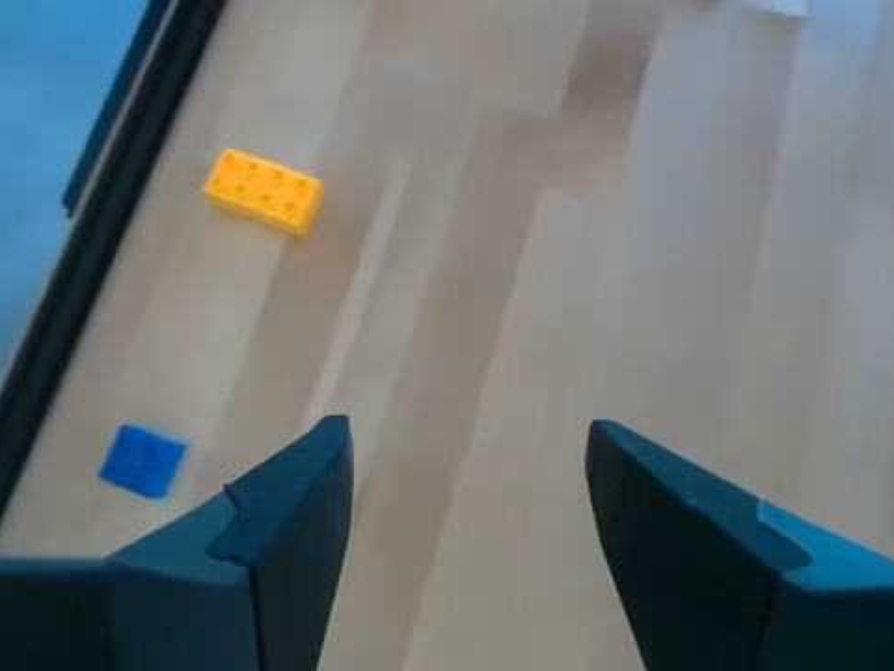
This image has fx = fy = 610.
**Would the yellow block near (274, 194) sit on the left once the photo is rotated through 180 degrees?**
no

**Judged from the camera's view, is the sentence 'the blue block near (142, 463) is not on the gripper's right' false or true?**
true

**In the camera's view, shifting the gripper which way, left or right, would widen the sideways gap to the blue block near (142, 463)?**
right

